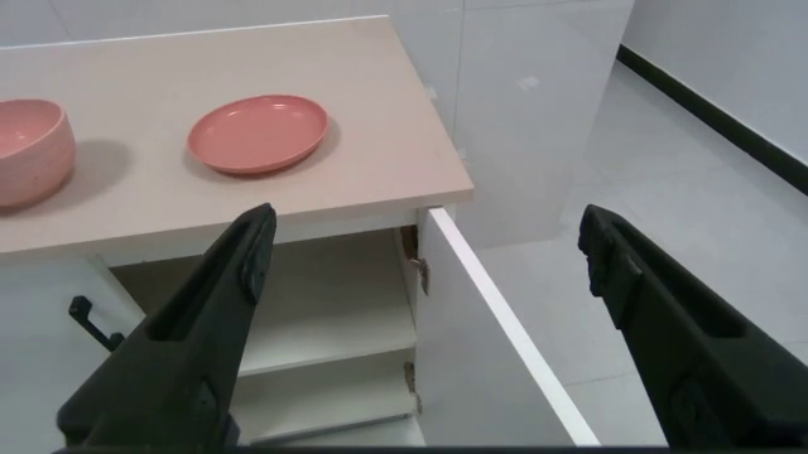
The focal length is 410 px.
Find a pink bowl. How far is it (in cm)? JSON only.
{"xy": [38, 143], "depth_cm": 40.3}
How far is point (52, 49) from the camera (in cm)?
74.1
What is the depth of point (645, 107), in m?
1.78
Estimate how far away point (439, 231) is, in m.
0.43
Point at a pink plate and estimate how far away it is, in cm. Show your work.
Pixel: (261, 131)
Endpoints: (188, 146), (328, 123)
Size in pixels = √((328 - 188)² + (146 - 123)²) = 142 px
Actual size ≈ 16.6 cm
Distance = focal length · actual size / size in pixels = 410 · 16.6 / 142 = 47.9 cm
